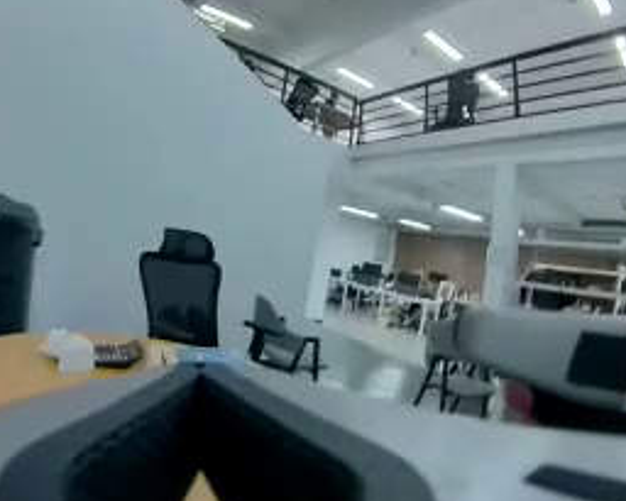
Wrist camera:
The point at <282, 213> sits 3.06 m from the camera.
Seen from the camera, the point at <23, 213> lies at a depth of 1.40 m.
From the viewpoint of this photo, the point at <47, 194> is 1.78 m away.
